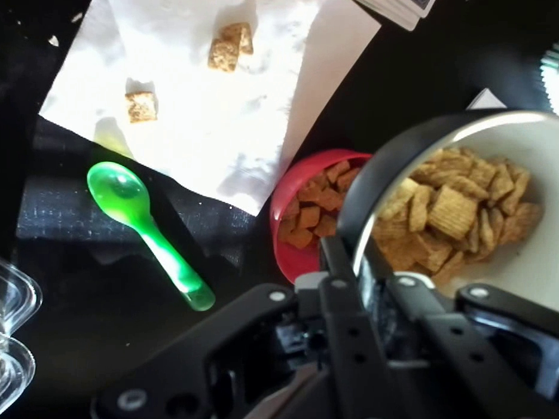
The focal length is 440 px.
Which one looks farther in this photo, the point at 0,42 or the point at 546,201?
the point at 0,42

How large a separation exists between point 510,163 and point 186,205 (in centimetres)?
21.8

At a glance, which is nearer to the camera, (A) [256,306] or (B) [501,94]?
(A) [256,306]

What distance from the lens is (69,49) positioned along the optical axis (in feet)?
0.836

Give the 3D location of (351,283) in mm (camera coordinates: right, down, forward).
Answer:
(21, 22, 129)

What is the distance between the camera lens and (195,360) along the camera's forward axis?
0.308ft

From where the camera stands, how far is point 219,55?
28.1 cm

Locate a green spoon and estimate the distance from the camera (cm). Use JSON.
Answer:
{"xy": [149, 226], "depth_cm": 31.5}

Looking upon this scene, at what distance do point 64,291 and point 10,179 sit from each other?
0.317 feet

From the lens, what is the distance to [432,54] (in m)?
0.338

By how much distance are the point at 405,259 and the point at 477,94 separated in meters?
0.227

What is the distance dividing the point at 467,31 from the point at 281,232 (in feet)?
0.692

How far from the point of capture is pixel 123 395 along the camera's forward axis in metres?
0.084

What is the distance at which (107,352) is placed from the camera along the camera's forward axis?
0.371 m

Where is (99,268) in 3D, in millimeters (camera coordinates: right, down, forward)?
(-137, 45, 330)

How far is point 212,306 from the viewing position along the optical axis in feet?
1.269

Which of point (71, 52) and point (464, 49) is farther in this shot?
point (464, 49)

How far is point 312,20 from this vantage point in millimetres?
295
